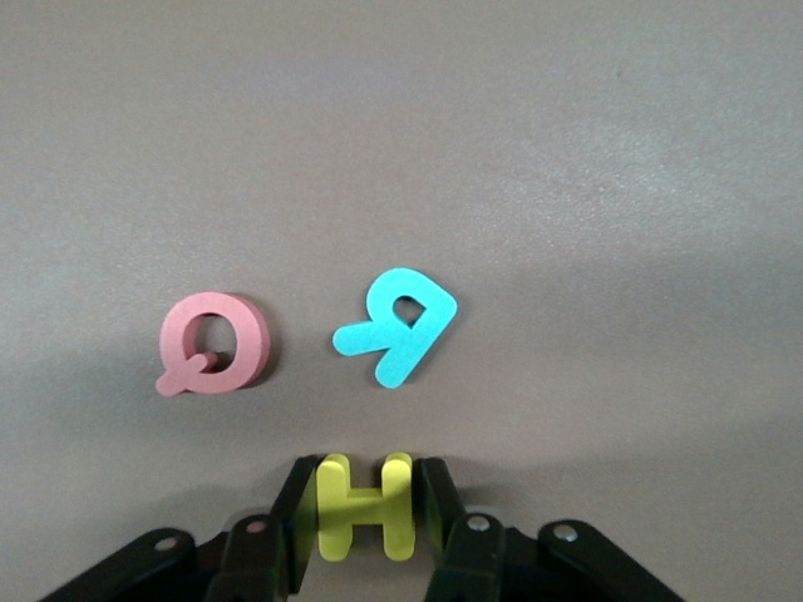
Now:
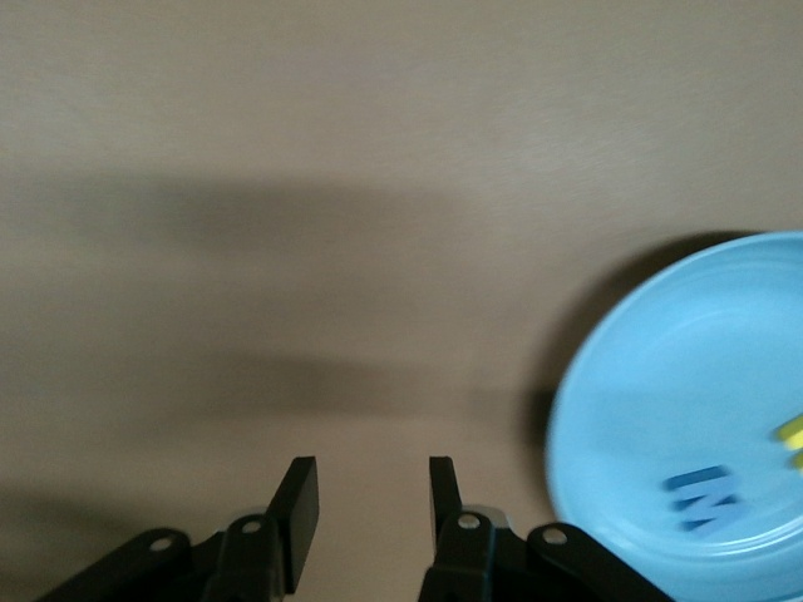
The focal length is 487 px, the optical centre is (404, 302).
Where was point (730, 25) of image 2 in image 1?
out of view
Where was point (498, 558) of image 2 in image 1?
on the gripper
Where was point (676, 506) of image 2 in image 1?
out of view
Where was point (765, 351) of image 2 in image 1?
out of view
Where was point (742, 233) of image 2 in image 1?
out of view
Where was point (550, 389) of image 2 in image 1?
out of view
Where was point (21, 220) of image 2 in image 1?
[549, 18]
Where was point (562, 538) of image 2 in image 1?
on the gripper
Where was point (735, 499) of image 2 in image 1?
out of view
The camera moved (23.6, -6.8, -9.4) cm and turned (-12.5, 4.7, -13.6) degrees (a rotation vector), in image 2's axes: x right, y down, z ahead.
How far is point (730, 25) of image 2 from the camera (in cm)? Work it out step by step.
Match in image 1: out of view, so can't triangulate
Depth by eye ≈ 20.7 cm
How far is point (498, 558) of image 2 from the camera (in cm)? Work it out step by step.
Match in image 1: it moves with the camera, so can't triangulate
Depth by eye ≈ 10.7 cm
